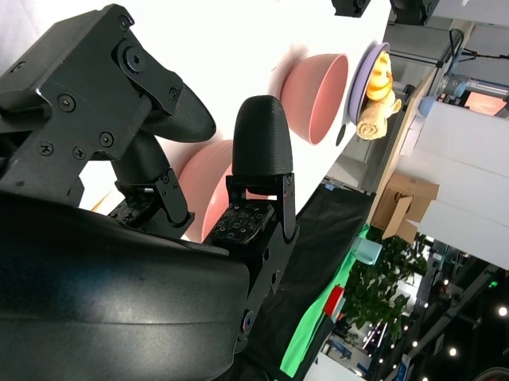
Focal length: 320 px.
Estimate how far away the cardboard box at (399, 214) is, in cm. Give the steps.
True span ~ 42.5 cm
Edges: (389, 236), (417, 179)
Apparent span = sqrt((417 - 389)**2 + (236 - 179)**2) = 64 px
Distance from the camera = focal length * true span / apparent span = 320 * 42.5 / 64 = 212.5 cm
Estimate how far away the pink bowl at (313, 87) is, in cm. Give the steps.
True span ~ 10.4 cm
Edges: (296, 134), (327, 54)
Apparent span = sqrt((327 - 296)**2 + (134 - 54)**2) = 86 px
Distance from the camera = focal length * true span / apparent span = 320 * 10.4 / 86 = 38.7 cm
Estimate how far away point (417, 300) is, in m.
4.730
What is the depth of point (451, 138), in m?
1.906
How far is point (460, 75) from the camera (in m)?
2.188
